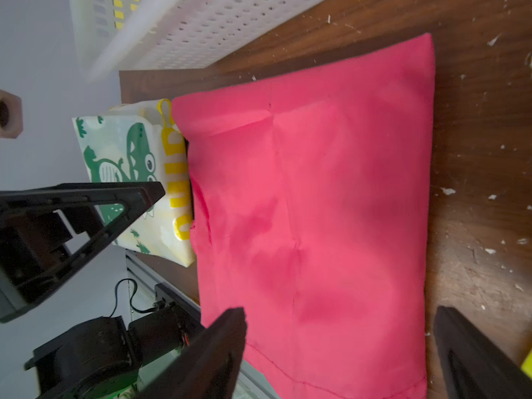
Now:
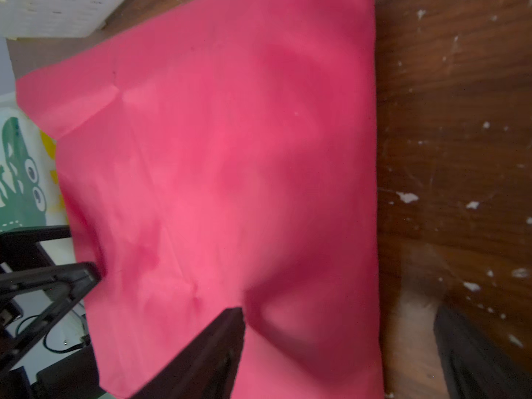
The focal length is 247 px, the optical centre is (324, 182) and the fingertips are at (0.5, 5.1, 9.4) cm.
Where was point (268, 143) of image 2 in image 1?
[368, 152]
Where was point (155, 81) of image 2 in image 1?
[297, 111]
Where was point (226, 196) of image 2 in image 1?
[335, 183]
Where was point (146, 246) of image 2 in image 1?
[260, 217]
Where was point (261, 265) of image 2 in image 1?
[353, 228]
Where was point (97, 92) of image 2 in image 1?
[245, 112]
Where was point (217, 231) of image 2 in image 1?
[321, 206]
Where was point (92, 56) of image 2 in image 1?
[248, 91]
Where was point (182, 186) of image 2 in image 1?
[303, 176]
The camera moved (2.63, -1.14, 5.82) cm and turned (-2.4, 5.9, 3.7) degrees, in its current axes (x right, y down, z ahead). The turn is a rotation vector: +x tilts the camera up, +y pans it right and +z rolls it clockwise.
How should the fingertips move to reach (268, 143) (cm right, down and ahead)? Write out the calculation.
Same point in image 1: (368, 152)
Lens distortion: small
Corrected for the turn = (368, 152) rotated by (2.4, -5.9, -3.7) degrees = (340, 140)
Parallax in x = 340 - 268 = 72 px
Pixels from centre = 340 - 324 = 16 px
Depth = (focal length * move right - pixels from centre * move ahead) / parallax = (247 * 2.63 - 16 * 5.82) / 72 = (649.61 - 93.12) / 72 = 556.49 / 72 = 7.7 cm
Right of the camera = (x - centre x) * depth / focal length = (268 - 324) * 7.7 / 247 = -1.7 cm
Down from the camera = (y - centre y) * depth / focal length = (143 - 182) * 7.7 / 247 = -1.2 cm
Offset = (right, down, depth) - fingertips = (-1.7, -1.2, 7.7) - (0.5, 5.1, 9.4) = (-2.2, -6.3, -1.7) cm
Between the fingers? no
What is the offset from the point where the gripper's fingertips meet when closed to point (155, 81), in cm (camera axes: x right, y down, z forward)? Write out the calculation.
Same point in image 1: (297, 111)
Lens distortion: small
Corrected for the turn = (297, 111) rotated by (2.4, -5.9, -3.7) degrees = (265, 101)
Parallax in x = 265 - 155 = 110 px
Pixels from centre = 265 - 324 = -59 px
Depth = (focal length * move right - pixels from centre * move ahead) / parallax = (247 * 2.63 - (-59) * 5.82) / 110 = (649.61 - (-343.38)) / 110 = 992.99 / 110 = 9.0 cm
Right of the camera ~ -6.2 cm
Down from the camera ~ -3.4 cm
Offset = (right, down, depth) - fingertips = (-6.2, -3.4, 9.0) - (0.5, 5.1, 9.4) = (-6.7, -8.5, -0.4) cm
Between the fingers? no
